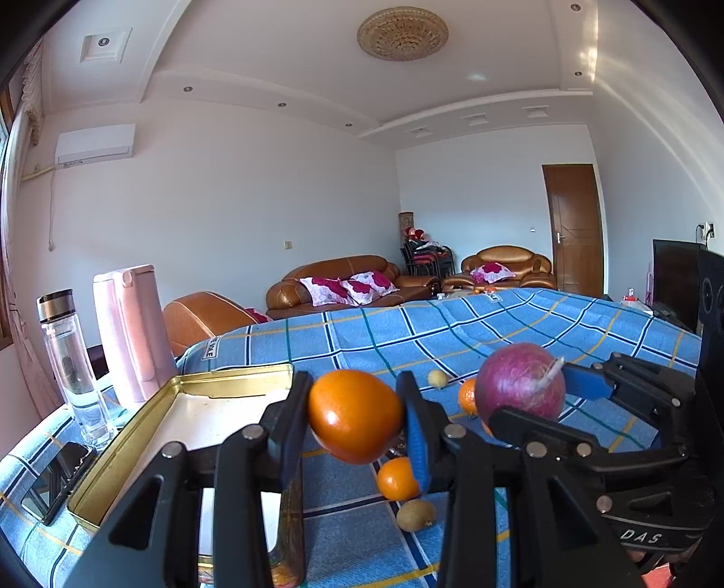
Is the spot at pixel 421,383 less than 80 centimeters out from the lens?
yes
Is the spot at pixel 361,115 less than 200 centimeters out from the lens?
no
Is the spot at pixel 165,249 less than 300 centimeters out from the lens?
yes
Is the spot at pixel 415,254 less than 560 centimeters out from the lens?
yes
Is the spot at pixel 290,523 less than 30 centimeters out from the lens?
yes
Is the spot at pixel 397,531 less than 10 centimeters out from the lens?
no
